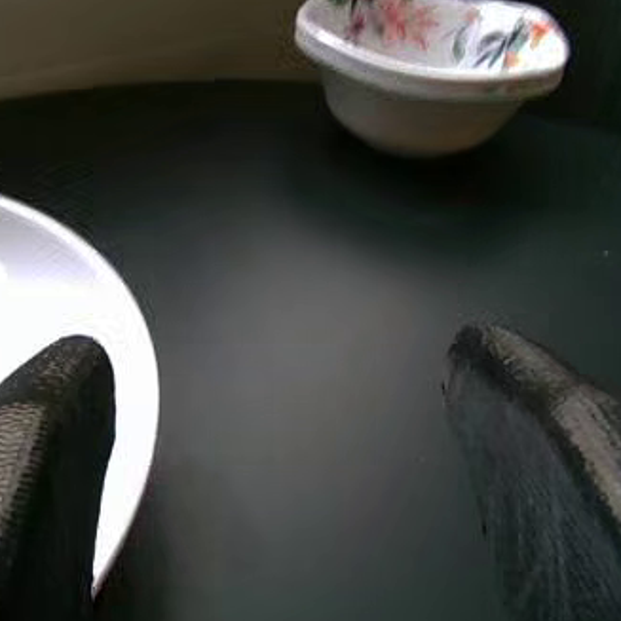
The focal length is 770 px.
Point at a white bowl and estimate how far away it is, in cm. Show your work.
Pixel: (449, 84)
Endpoints: (304, 51), (545, 94)
Size in pixels = √((545 − 304)² + (94 − 51)²) = 245 px
Actual size ≈ 10.4 cm
Depth = focal length × actual size / size in pixels = 770 × 10.4 / 245 = 32.7 cm
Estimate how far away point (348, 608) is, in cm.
18.3
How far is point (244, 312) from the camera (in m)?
0.269
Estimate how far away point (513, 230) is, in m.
0.333
